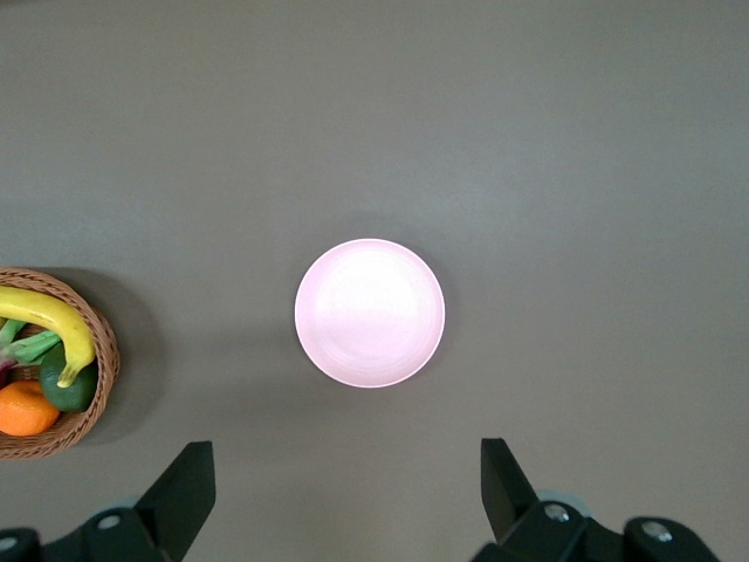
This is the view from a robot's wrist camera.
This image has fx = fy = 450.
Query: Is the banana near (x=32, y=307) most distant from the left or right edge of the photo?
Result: Right.
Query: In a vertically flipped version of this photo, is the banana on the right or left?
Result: Left.
